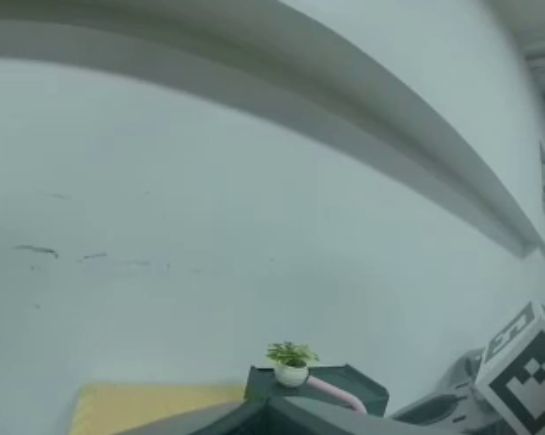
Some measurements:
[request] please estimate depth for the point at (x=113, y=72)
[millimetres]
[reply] 449 mm.
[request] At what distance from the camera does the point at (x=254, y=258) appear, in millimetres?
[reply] 559 mm.
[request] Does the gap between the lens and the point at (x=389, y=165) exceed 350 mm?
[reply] Yes.
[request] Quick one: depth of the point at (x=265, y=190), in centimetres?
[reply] 58.5 cm.
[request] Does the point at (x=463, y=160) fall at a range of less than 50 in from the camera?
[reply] Yes.
